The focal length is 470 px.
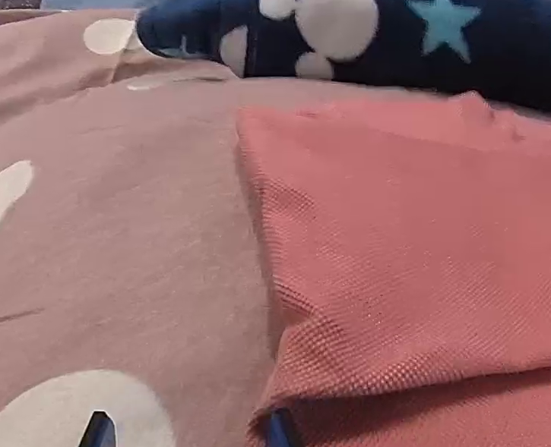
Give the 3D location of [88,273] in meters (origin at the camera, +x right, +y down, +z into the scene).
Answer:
(-0.072, 0.018, 0.170)

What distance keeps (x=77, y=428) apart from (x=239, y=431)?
1.90 inches

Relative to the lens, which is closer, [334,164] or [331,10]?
[334,164]

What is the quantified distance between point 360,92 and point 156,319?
0.215 meters

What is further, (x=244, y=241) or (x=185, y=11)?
(x=185, y=11)

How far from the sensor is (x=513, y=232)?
18.2cm

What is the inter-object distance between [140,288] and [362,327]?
80mm

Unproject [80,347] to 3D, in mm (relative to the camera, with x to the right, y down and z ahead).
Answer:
(-64, 41, 142)

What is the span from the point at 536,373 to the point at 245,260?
113mm

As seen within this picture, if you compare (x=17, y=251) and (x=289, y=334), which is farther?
(x=17, y=251)

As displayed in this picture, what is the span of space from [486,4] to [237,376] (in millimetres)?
301

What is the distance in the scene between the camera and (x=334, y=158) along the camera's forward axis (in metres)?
0.209

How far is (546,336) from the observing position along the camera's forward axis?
0.466 feet

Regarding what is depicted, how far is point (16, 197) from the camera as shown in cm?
21.8

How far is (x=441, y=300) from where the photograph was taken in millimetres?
150

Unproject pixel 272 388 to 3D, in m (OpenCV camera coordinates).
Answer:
(0.000, 0.045, 0.123)

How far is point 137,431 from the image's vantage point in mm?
119

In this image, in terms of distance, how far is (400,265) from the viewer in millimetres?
160

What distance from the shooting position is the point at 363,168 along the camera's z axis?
0.678 ft

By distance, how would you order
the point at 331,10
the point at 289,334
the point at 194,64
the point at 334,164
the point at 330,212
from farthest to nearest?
the point at 194,64
the point at 331,10
the point at 334,164
the point at 330,212
the point at 289,334

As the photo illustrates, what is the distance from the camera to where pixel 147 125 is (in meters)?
0.261

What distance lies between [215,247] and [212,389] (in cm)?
6.3

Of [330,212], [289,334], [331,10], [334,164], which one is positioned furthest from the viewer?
[331,10]
